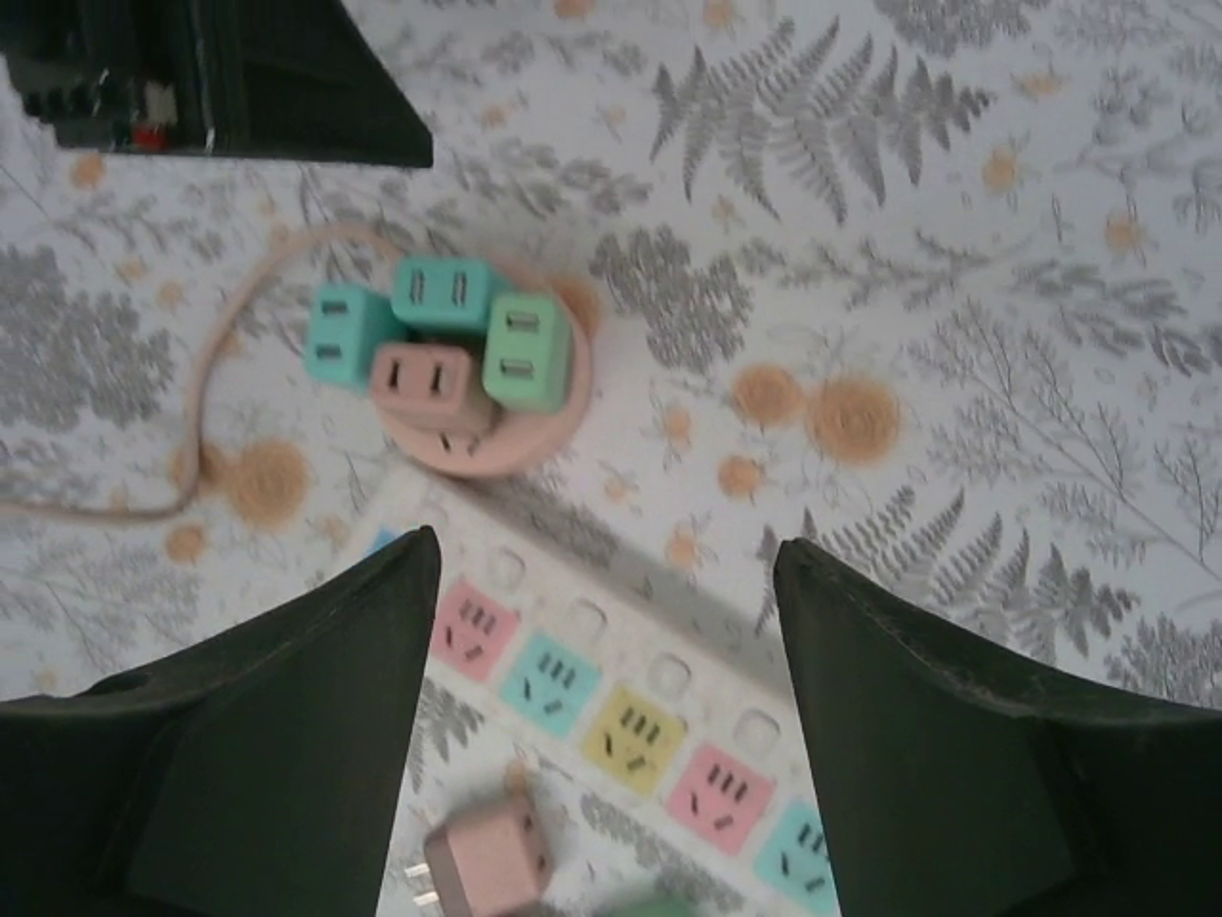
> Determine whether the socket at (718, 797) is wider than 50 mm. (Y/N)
N
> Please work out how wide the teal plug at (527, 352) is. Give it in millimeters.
roughly 34 mm
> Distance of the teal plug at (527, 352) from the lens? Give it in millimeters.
roughly 285 mm
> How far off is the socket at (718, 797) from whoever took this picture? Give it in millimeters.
roughly 305 mm
